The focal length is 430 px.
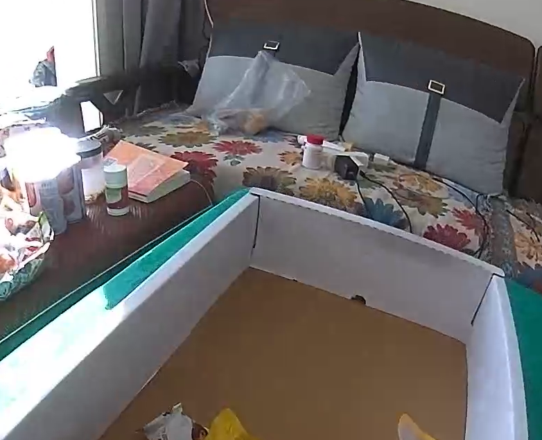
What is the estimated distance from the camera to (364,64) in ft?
4.634

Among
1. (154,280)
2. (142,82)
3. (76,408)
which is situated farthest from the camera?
(142,82)

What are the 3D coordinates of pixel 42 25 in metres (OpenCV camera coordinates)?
(-1.046, -1.072, 1.796)

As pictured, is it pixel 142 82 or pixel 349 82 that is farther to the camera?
pixel 142 82

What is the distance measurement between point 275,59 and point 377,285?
44.97 inches

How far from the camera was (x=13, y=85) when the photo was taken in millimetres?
1843

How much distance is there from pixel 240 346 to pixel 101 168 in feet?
1.836

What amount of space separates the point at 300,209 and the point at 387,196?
2.031ft

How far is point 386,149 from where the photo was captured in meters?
1.366

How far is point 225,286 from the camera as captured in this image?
0.480 m

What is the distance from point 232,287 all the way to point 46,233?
12.18 inches

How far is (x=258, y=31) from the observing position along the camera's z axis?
1526 mm

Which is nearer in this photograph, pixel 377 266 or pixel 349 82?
pixel 377 266

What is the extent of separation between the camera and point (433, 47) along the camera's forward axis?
4.438 ft

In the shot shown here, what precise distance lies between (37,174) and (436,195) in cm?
99.6

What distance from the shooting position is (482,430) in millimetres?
297

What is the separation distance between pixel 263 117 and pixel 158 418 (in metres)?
1.203

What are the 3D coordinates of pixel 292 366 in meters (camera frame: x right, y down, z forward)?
(0.023, 0.137, 0.389)

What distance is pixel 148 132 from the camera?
53.06 inches

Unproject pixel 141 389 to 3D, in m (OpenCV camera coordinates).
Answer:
(-0.110, 0.145, 0.333)

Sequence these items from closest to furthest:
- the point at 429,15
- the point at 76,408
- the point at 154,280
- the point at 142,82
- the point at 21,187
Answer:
the point at 76,408
the point at 154,280
the point at 21,187
the point at 429,15
the point at 142,82

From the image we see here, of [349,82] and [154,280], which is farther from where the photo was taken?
[349,82]

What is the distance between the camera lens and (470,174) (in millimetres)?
1272
